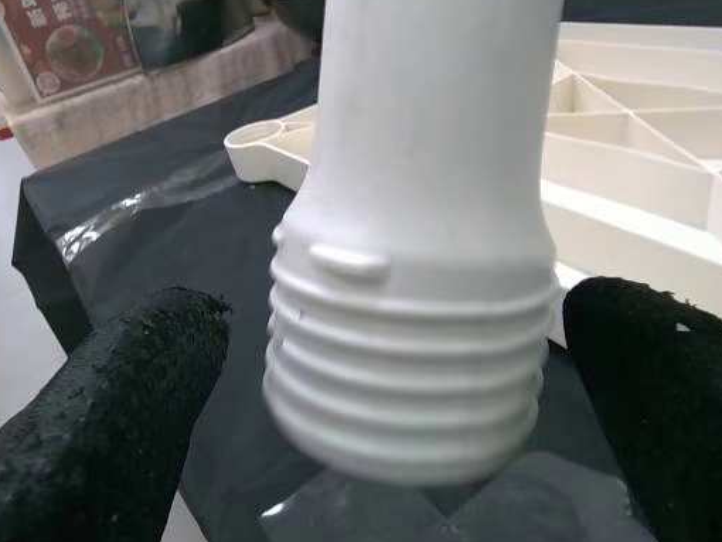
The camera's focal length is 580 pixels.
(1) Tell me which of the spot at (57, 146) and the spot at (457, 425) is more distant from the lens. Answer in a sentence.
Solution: Given the spot at (57, 146) and the spot at (457, 425), the farther one from the lens is the spot at (57, 146).
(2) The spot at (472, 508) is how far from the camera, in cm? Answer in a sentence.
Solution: The spot at (472, 508) appears at a camera distance of 22.4 centimetres.
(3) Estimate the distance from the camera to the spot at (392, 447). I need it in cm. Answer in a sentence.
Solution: In camera coordinates, the spot at (392, 447) has a depth of 7.2 centimetres.
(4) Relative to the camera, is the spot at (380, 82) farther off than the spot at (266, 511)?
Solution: No
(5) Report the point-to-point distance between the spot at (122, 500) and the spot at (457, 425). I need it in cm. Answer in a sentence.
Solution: The straight-line distance between the spot at (122, 500) and the spot at (457, 425) is 4.0 centimetres.
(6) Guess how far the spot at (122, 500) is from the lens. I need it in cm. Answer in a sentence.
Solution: The distance between the lens and the spot at (122, 500) is 6.4 centimetres.
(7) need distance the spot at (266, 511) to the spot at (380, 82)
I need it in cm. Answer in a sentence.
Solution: A straight line from the spot at (266, 511) to the spot at (380, 82) would be 21.6 centimetres long.
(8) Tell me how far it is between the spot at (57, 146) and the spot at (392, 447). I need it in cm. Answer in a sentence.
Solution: Measured in 3D, the distance from the spot at (57, 146) to the spot at (392, 447) is 115.2 centimetres.
